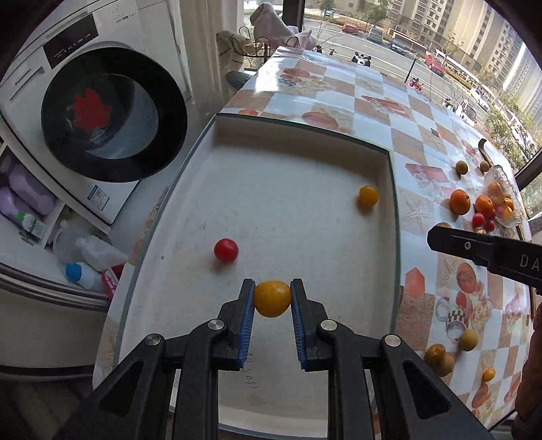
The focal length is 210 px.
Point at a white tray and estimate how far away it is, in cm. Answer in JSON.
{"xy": [305, 135], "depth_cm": 22.0}
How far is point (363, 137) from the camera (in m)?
0.258
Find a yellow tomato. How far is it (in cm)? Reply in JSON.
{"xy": [273, 299], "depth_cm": 10.2}
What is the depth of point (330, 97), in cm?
29.7
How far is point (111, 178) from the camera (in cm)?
56.8
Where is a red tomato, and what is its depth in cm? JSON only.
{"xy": [226, 250], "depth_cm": 16.5}
